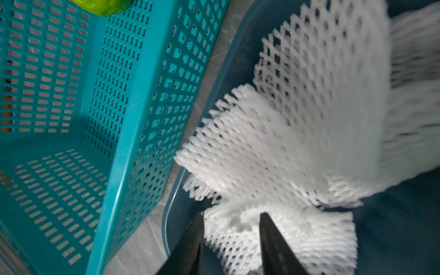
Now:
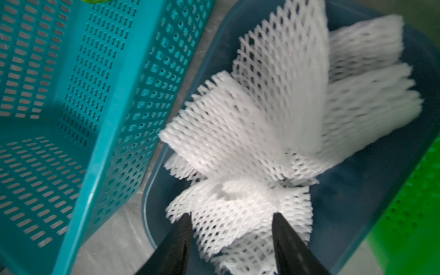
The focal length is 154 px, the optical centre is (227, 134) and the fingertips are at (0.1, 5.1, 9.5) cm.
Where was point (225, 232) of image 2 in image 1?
[249, 256]
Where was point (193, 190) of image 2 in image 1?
[214, 213]
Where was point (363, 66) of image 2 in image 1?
[433, 62]
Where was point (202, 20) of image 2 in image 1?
[217, 21]
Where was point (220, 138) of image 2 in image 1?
[242, 159]
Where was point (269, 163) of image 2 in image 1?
[301, 186]
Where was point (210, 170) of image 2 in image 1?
[232, 194]
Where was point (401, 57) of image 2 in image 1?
out of view
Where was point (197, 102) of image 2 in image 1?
[216, 120]
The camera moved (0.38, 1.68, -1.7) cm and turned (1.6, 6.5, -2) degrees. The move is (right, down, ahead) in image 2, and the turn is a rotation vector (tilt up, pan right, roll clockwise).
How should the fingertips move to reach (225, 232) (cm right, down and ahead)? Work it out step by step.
In image 1: (249, 256)
Lens distortion: small
With the camera's turn undone = (249, 256) rotated by (-1.6, -6.5, 2) degrees = (227, 263)
Parallax in y = 263 - 232 = 31 px
Pixels from centre = 263 - 134 = 129 px
Depth = (focal length × move down - pixels from centre × move ahead) / parallax = (154 × 1.68 - 129 × (-1.7)) / 31 = (258.72 - (-219.3)) / 31 = 478.02 / 31 = 15.4 cm
Right of the camera ≈ -0.2 cm
Down from the camera ≈ 9.2 cm
From the fingertips = (right, down, depth) - fingertips = (-0.2, 9.2, 15.4) - (0.1, 5.1, 9.5) = (-0.3, 4.1, 5.9) cm
Between the fingers? no
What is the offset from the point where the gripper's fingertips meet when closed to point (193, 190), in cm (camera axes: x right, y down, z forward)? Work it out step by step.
In image 1: (214, 213)
Lens distortion: small
With the camera's turn undone = (214, 213) rotated by (-1.6, -6.5, 2) degrees = (193, 219)
Parallax in y = 219 - 190 = 29 px
Pixels from centre = 219 - 134 = 85 px
Depth = (focal length × move down - pixels from centre × move ahead) / parallax = (154 × 1.68 - 85 × (-1.7)) / 29 = (258.72 - (-144.5)) / 29 = 403.22 / 29 = 13.9 cm
Right of the camera ≈ -3.0 cm
Down from the camera ≈ 4.7 cm
From the fingertips = (right, down, depth) - fingertips = (-3.0, 4.7, 13.9) - (0.1, 5.1, 9.5) = (-3.1, -0.4, 4.4) cm
Between the fingers? no
